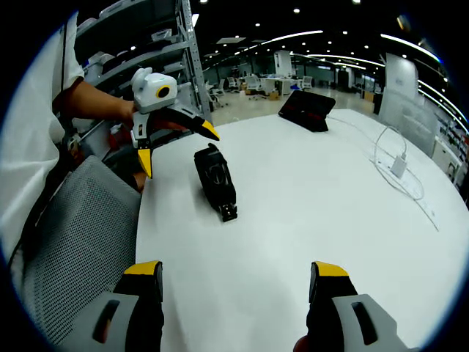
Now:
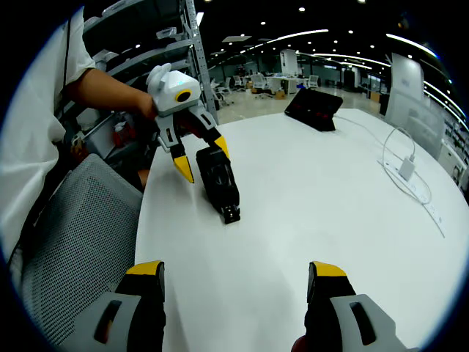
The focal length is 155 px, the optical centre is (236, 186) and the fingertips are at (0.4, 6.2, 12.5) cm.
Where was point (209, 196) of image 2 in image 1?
[206, 195]
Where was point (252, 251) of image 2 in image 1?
[249, 249]
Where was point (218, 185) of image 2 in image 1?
[216, 184]
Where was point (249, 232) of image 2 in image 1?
[246, 231]
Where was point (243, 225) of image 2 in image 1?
[240, 223]
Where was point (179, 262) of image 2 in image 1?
[177, 262]
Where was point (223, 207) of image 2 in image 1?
[221, 205]
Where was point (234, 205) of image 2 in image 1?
[231, 204]
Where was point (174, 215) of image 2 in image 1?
[172, 215]
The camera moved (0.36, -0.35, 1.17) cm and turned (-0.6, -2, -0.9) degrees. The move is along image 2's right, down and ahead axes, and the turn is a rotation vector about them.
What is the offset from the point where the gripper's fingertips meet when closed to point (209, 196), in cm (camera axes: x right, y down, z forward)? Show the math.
Same point in image 1: (206, 195)
Lens distortion: small
Without the rotation = (206, 195) rotated by (0.6, 2, 0.9) degrees = (211, 193)
Parallax in y = 193 − 196 = -3 px, too small to triangulate
Depth ≈ 24.4 cm
Right of the camera = (x − centre x) × depth ÷ focal length = (209 − 236) × 24.4 ÷ 155 = -4.3 cm
Down from the camera = (y − centre y) × depth ÷ focal length = (196 − 186) × 24.4 ÷ 155 = 1.6 cm
Offset = (right, down, depth) − fingertips = (-4.3, 1.6, 24.4) − (0.4, 6.2, 12.5) = (-4.7, -4.6, 11.9) cm
Between the fingers? no
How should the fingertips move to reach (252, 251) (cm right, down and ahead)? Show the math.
Same point in image 1: (249, 249)
Lens distortion: small
Without the rotation = (249, 249) rotated by (0.6, 2, 0.9) degrees = (253, 248)
Parallax in y = 248 − 251 = -3 px, too small to triangulate
Depth ≈ 18.5 cm
Right of the camera ≈ 2.1 cm
Down from the camera ≈ 8.4 cm
Offset = (right, down, depth) − fingertips = (2.1, 8.4, 18.5) − (0.4, 6.2, 12.5) = (1.7, 2.2, 6.0) cm
Between the fingers? no
